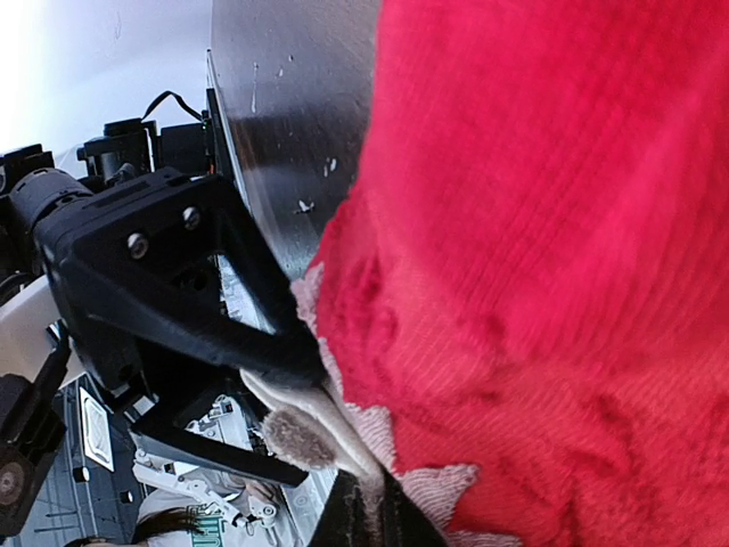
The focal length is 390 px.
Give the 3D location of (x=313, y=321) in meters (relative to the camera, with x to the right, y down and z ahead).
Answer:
(-0.014, 0.013, 0.098)

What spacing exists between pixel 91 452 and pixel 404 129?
11.876ft

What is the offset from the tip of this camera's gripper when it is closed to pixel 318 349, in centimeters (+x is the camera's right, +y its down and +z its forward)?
(-1.5, -3.4, 0.8)

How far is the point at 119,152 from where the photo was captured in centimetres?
31.6

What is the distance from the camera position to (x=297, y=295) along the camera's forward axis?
0.11 meters

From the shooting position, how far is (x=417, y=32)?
5.9 centimetres

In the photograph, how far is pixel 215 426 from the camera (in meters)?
0.89

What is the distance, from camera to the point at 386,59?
0.222 feet

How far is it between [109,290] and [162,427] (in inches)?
3.23

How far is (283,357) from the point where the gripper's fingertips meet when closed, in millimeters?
41

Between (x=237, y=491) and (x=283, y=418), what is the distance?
929 mm

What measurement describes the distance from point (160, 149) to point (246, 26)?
0.21 meters

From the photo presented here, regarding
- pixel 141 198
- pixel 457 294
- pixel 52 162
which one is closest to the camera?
pixel 457 294

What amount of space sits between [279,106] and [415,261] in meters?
0.12

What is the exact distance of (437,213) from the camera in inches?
2.56

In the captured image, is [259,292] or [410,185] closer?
[410,185]

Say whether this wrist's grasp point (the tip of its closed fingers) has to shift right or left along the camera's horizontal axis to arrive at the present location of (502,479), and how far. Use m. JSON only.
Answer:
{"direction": "right", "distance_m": 0.024}

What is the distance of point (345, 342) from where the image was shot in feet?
0.29

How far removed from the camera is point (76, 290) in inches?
3.53

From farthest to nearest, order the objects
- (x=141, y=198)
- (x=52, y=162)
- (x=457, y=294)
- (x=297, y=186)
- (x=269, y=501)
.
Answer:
(x=269, y=501), (x=52, y=162), (x=297, y=186), (x=141, y=198), (x=457, y=294)

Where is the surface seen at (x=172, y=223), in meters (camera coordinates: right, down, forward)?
(-0.062, -0.015, 0.110)

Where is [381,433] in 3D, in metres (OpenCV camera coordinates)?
(0.003, 0.036, 0.082)

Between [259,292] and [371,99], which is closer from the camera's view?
[371,99]

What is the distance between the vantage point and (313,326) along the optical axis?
0.10m

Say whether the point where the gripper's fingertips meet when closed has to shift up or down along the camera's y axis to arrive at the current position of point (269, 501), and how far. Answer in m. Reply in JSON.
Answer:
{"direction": "down", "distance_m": 0.495}

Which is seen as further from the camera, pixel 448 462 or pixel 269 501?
pixel 269 501

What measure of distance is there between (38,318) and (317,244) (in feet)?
0.36
